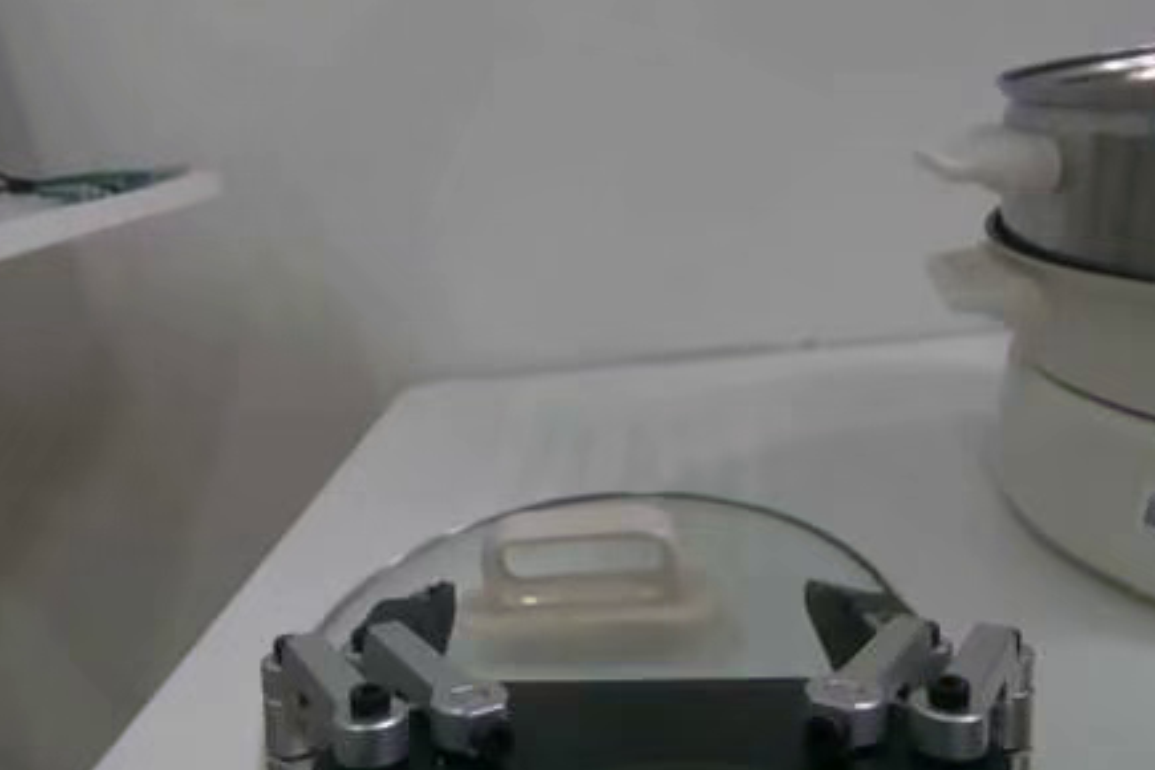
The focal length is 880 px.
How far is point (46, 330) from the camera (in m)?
0.814
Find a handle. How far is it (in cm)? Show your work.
Pixel: (1007, 160)
Edge pixels: (917, 159), (1060, 159)
Apparent size = 1060 − 917 = 143 px
Actual size ≈ 6.2 cm
Distance from the camera = focal length × actual size / apparent size = 880 × 6.2 / 143 = 38.2 cm
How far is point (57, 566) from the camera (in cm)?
90.9
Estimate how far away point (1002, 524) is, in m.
0.456
